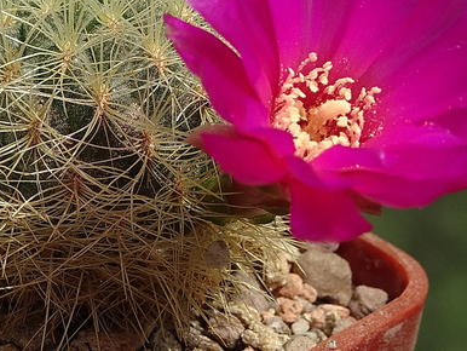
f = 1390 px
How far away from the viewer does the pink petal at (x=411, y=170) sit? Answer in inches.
5.5
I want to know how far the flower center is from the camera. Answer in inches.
6.0
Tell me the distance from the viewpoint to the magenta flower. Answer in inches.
6.2
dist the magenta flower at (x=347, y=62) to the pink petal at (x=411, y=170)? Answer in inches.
0.9
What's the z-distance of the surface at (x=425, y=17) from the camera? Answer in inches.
6.1
